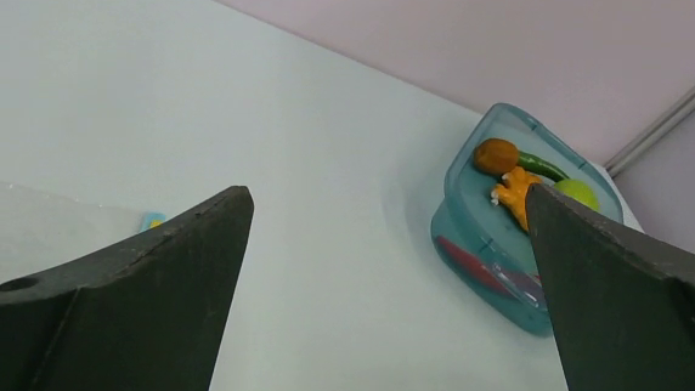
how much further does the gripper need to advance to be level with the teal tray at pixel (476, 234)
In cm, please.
14.4cm.

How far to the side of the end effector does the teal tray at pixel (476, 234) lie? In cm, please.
9.1cm right.

